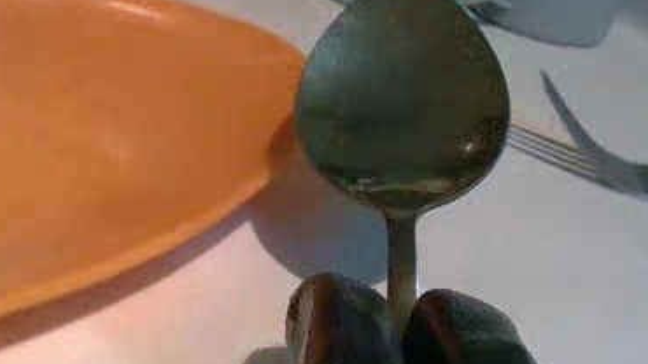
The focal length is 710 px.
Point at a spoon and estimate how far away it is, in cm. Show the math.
Location: (403, 104)
Endpoints: (337, 185), (507, 95)
Span in the image = sqrt((507 - 337)**2 + (185 - 95)**2) = 192 px
True span ~ 3.8 cm
Distance = focal length * true span / span in the image = 710 * 3.8 / 192 = 14.1 cm
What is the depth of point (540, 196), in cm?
21.9
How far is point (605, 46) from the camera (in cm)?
38.0
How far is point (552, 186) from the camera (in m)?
0.226
